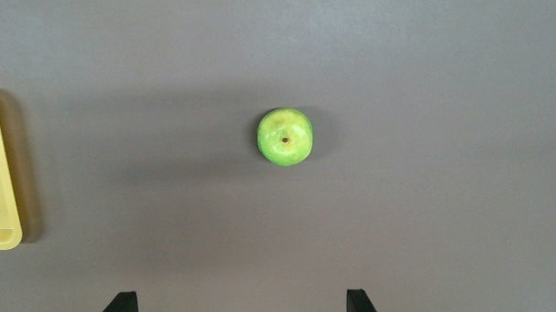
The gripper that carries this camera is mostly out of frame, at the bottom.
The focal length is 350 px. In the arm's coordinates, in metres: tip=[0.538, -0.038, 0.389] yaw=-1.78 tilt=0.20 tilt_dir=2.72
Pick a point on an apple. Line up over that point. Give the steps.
Apple: pixel (285, 137)
Where the gripper would land: (265, 137)
Offset right in the image ≈ 0.027 m
Offset up in the image ≈ 0.000 m
Image right, in the arm's axes = (cos(yaw), sin(yaw)) = (cos(-1.78), sin(-1.78)) = (-0.208, -0.978)
Image up, in the arm's axes = (-sin(yaw), cos(yaw)) = (0.978, -0.208)
Move = offset right × image right + offset up × image up = 0.027 × (-0.208, -0.978) + 0.000 × (0.978, -0.208) = (-0.006, -0.026) m
Goal = tip + move = (0.538, -0.038) + (-0.006, -0.026) = (0.532, -0.064) m
Length of the move = √((-0.006)² + (-0.026)²) = 0.027 m
Lined up before moving (within 0.02 m)? 0.027 ≥ 0.02, so no
